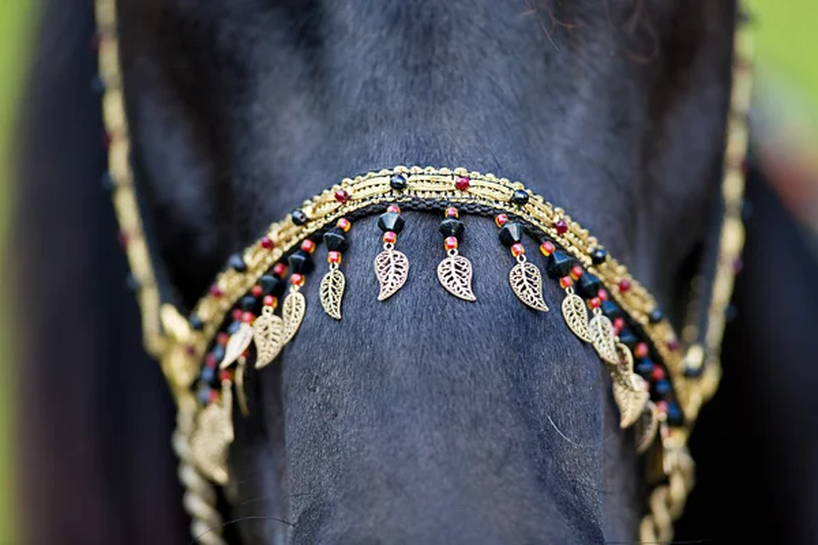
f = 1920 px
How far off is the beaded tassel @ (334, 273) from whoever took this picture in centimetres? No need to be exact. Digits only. 61
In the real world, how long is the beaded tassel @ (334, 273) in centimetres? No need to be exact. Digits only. 3
